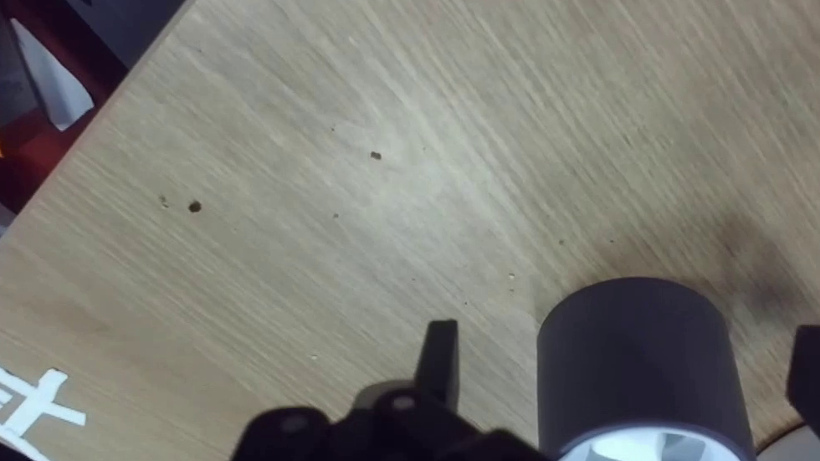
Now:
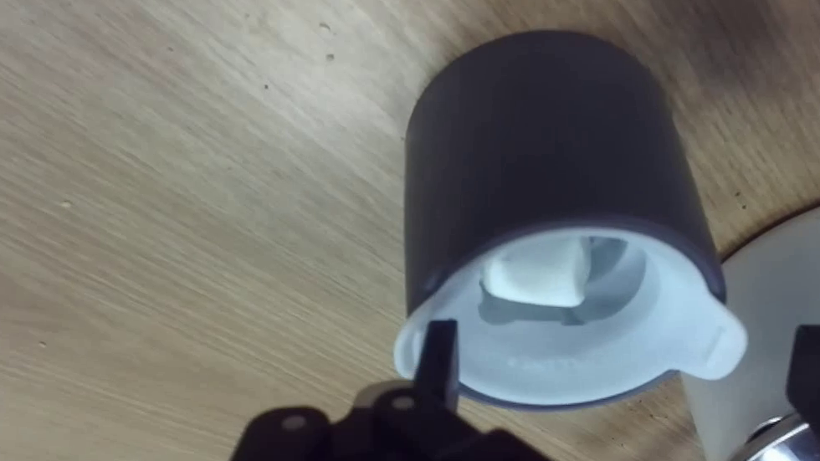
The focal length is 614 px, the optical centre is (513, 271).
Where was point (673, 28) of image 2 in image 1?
[739, 291]
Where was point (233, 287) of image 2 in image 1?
hidden
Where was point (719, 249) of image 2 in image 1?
[770, 434]
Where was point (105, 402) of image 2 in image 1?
out of view
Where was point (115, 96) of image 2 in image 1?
[369, 299]
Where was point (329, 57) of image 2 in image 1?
[509, 289]
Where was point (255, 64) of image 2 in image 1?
[462, 289]
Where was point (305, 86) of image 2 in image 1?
[490, 303]
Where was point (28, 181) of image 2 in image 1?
[294, 340]
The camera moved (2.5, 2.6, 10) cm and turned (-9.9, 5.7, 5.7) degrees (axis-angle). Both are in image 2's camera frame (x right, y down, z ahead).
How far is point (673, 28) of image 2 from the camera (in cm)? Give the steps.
Same point in image 1: (739, 291)
Lens distortion: small
Corrected for the turn = (739, 291) rotated by (9.9, -5.7, -5.7) degrees = (670, 166)
Shift in y = 166 − 28 = 138 px
Pixels from centre = 166 − 271 = -105 px
Depth = (focal length × move down − pixels from centre × move ahead) ÷ shift = (614 × 2.6 − (-105) × 10) ÷ 138 = (1596.4 − (-1050)) ÷ 138 = 2646.4 ÷ 138 = 19.2 cm
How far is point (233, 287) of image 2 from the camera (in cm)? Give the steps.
Same point in image 1: hidden, so can't triangulate
Depth by eye ≈ 26.8 cm
